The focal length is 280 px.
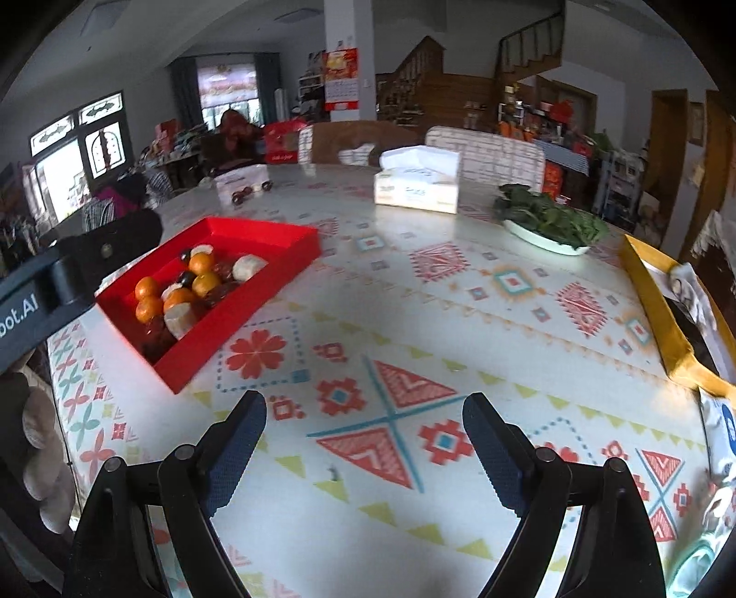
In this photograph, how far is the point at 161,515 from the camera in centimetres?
11.5

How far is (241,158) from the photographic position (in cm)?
304.1

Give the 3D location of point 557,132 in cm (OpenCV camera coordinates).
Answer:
(196.8, -187.8, 188.3)

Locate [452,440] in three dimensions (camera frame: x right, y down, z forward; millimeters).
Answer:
(57, 79, 162)

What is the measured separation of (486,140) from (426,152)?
1.707ft

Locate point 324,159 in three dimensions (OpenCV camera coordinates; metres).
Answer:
(-0.148, -0.595, 0.939)

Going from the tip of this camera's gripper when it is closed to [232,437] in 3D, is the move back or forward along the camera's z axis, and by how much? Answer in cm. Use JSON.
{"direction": "back", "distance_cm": 5.4}

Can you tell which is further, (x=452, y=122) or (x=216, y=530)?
(x=452, y=122)

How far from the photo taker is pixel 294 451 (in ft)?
0.53

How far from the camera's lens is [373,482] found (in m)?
0.14

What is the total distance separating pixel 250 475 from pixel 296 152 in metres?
2.94

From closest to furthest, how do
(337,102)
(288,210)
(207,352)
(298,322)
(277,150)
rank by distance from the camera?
(207,352) → (298,322) → (288,210) → (337,102) → (277,150)

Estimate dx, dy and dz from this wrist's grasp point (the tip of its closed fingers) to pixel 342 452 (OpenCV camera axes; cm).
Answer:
(-1.5, 4.7, 3.1)

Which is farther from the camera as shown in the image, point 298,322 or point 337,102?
point 337,102

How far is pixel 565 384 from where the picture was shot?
182mm

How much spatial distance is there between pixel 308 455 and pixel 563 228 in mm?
404

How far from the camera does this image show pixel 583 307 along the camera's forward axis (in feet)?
0.82

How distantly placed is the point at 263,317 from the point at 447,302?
176mm

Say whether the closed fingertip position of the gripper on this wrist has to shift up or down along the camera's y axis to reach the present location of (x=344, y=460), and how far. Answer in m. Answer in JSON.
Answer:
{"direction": "down", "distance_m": 0.051}

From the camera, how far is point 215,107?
3.82 meters

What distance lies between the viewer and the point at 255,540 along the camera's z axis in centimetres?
11.5

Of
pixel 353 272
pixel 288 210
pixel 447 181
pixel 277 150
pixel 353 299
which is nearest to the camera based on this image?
pixel 353 299

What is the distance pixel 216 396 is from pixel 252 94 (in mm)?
6770

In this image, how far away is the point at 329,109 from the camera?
218.9 cm

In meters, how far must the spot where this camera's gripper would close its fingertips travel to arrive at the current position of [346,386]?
0.07

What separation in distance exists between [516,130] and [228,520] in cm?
287.6

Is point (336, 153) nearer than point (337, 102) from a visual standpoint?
Yes
